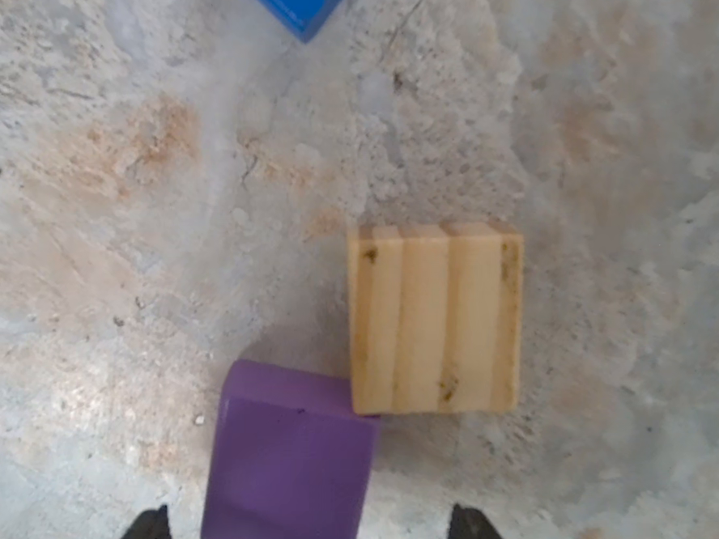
[request] So how far away from us is the purple cube near (287, 464) in this picture?
[reply] Maybe 4.0 inches.
[request] Next, the distance between the ridged tan block near (434, 317) and the purple cube near (287, 464).
[reply] The distance is about 1.4 inches.
[request] The ridged tan block near (434, 317) is how far from the camera?
[reply] 3.8 inches, roughly.
[request] How far would I have to move to get from the spot at (592, 496) to the spot at (206, 292) in a straight line?
[reply] About 3.6 inches apart.
[request] As seen in the photo, which lies farther from the camera: the spot at (592, 496) or the spot at (428, 256)?
[reply] That's the spot at (592, 496).
[request] How far from the camera would you say the spot at (714, 165) is?
[reply] Approximately 4.3 inches.
[request] Estimate how far the spot at (265, 65) lies from the spot at (428, 256) in the physical scene.
[reply] 1.8 inches or so.
[request] How far is the spot at (714, 165) away from the spot at (254, 120)?
[reply] I get 3.5 inches.
